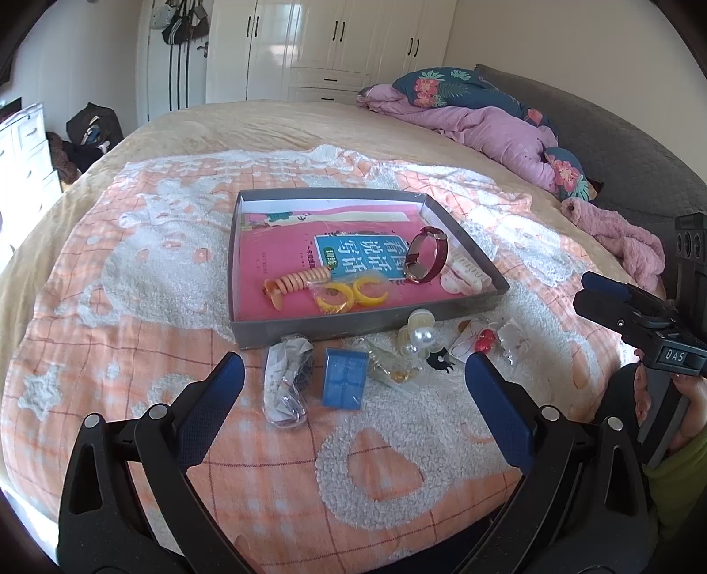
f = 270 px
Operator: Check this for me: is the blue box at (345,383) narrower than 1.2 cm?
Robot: no
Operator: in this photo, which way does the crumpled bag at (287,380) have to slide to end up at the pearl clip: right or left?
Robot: right
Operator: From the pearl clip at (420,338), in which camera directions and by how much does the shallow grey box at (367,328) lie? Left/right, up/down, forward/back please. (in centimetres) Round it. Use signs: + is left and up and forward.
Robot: (+4, +1, +2)
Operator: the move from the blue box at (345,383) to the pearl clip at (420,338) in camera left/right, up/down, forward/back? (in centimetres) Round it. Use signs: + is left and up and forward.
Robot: (-6, +2, +4)
